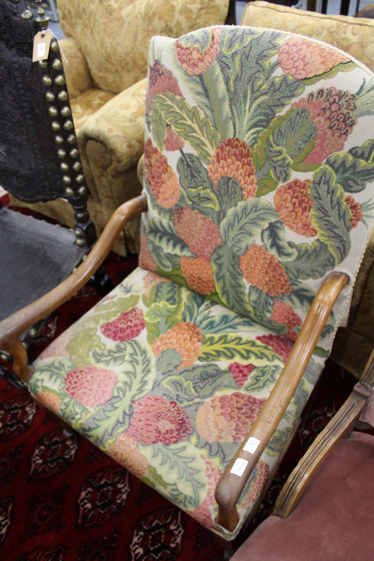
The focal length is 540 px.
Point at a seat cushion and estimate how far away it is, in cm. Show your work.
Pixel: (170, 389)
Edges: (62, 335), (284, 445)
Apparent size = sqrt((284 - 62)**2 + (445 - 335)**2) = 248 px
Actual size ~ 53.4 cm
Distance from the camera = focal length * actual size / apparent size = 540 * 53.4 / 248 = 116.3 cm
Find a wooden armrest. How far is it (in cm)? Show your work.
Pixel: (278, 400)
Edges: (217, 521), (338, 274)
Apparent size = sqrt((338 - 217)**2 + (521 - 274)**2) = 275 px
Actual size ~ 49.3 cm
Distance from the camera = focal length * actual size / apparent size = 540 * 49.3 / 275 = 96.8 cm
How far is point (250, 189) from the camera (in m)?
1.09
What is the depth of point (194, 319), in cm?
128.6
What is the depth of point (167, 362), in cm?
121.2
